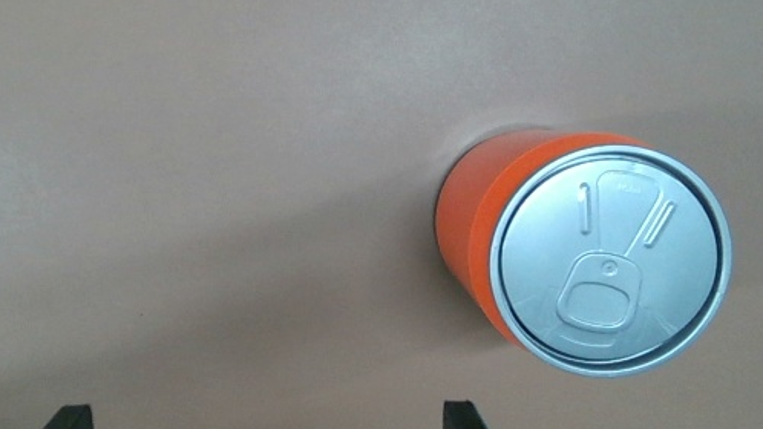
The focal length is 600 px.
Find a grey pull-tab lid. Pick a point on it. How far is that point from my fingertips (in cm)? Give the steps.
Where the fingertips would meet: pixel (269, 411), depth ≈ 16.4 cm
Grey pull-tab lid: pixel (609, 270), depth ≈ 41.5 cm
Ahead = object depth − fingertip depth = 41.5 − 16.4 = 25.1 cm
Right of the fingertips ≈ 22.2 cm
Down from the fingertips ≈ -0.7 cm
Total distance = √(ahead² + right² + down²) = √(25.1² + 22.2² + (-0.7)²) = 33.5 cm
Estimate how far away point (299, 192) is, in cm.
62.8
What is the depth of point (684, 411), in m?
0.632
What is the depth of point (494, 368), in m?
0.640
